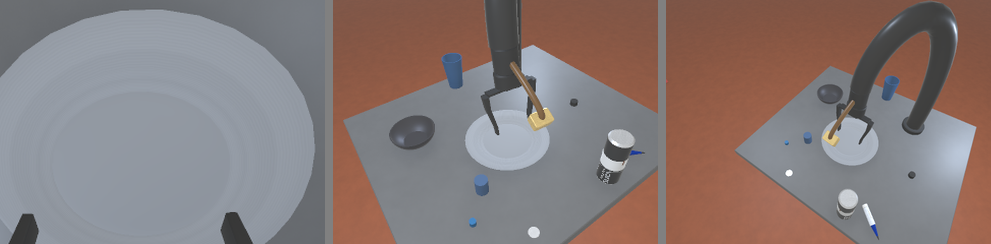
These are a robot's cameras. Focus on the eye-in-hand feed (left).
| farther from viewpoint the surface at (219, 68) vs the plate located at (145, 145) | The plate located at (145, 145) |
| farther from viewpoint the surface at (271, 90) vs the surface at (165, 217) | The surface at (165, 217) |
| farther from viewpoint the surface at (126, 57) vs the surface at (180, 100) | The surface at (180, 100) |
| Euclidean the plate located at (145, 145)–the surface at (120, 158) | 0.8 inches |
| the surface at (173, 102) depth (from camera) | 6.9 inches |
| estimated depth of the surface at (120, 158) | 7.5 inches |
